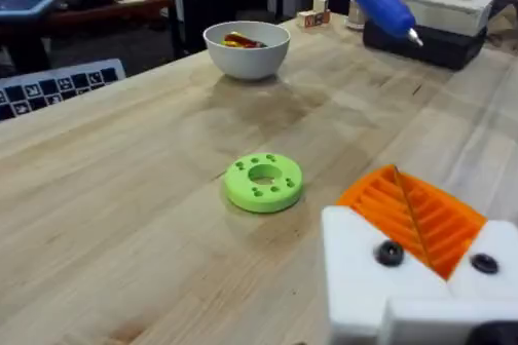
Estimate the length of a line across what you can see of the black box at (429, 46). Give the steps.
Actual size ≈ 25.4 cm
Opposite edges: (362, 43), (480, 49)
Size in the image = √((480 − 362)² + (49 − 43)²) = 118 px
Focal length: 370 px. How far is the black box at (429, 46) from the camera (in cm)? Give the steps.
Depth = focal length × actual size / size in the image = 370 × 25.4 / 118 = 79.6 cm
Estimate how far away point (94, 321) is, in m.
0.296
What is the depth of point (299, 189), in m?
0.413
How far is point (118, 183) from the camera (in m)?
0.430
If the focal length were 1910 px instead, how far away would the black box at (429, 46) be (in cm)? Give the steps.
Depth = focal length × actual size / size in the image = 1910 × 25.4 / 118 = 411.1 cm
